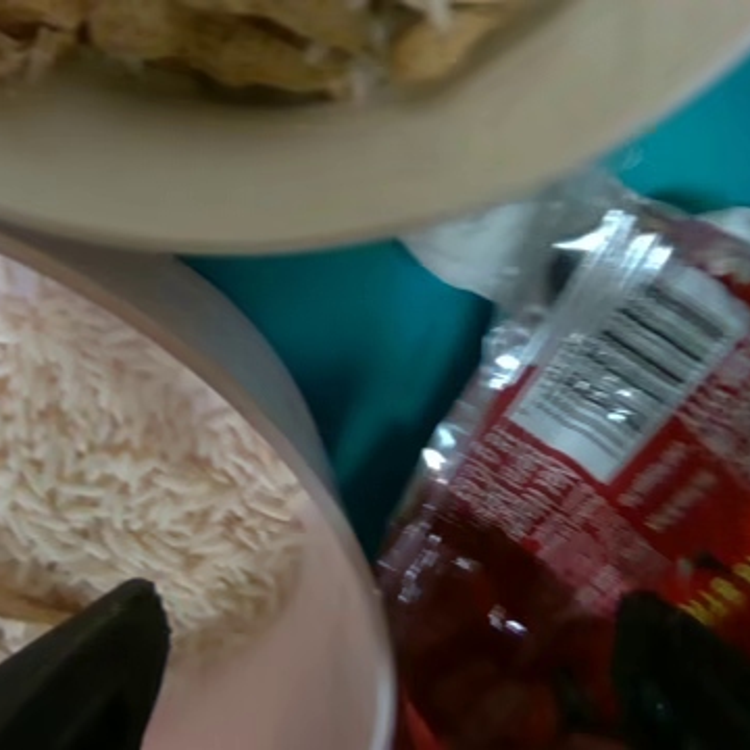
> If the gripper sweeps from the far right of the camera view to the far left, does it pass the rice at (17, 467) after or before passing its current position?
after
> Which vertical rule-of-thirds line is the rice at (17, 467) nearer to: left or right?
left
